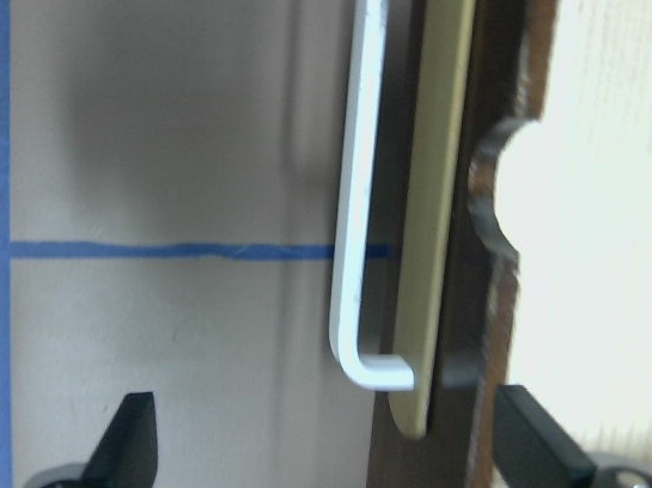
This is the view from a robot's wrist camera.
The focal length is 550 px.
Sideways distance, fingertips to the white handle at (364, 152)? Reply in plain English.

Compared with the fingertips, the white handle at (364, 152) sits off to the side by 18mm right.

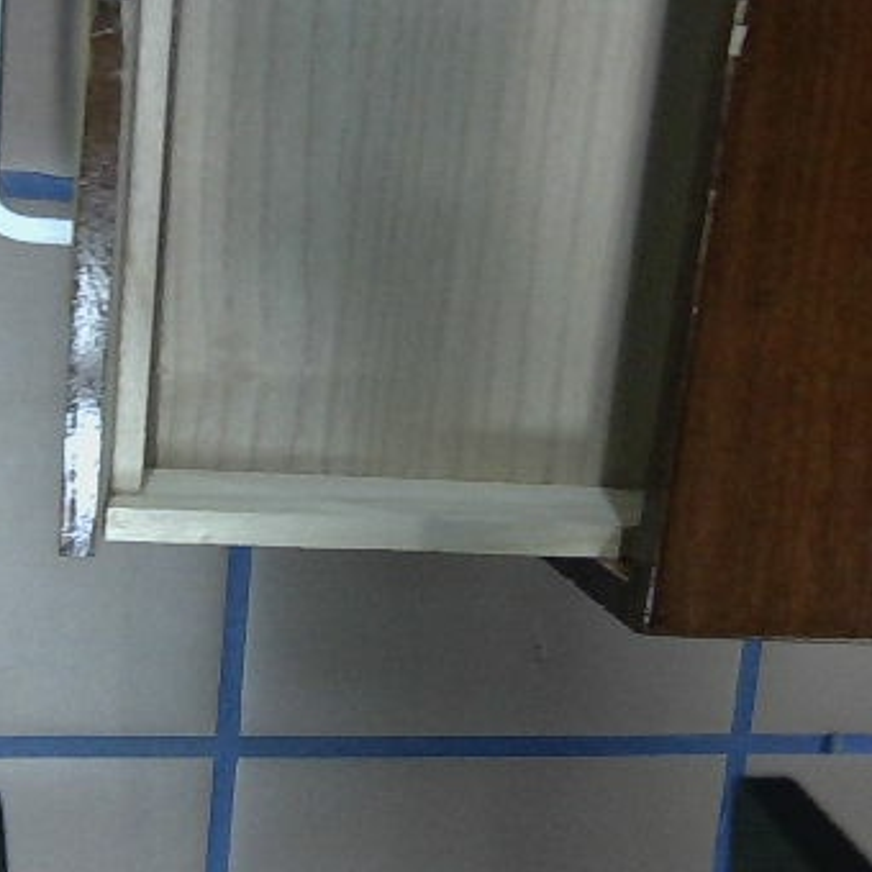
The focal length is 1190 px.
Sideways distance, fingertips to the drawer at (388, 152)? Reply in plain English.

Compared with the fingertips, the drawer at (388, 152) sits off to the side by 24mm right.

